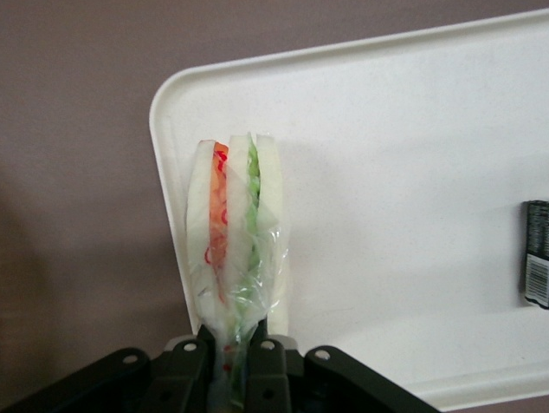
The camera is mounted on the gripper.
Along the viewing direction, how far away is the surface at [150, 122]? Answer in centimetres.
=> The camera is 21.7 cm from the surface at [150, 122].
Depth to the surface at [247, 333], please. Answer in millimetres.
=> About 128 mm from the camera.
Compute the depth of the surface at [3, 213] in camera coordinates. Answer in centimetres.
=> About 23.4 cm from the camera.
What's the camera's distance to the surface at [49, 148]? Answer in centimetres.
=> I'd estimate 23.0 cm.
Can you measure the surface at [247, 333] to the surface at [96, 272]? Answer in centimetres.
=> The distance is about 16.3 cm.
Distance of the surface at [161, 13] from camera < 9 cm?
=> no
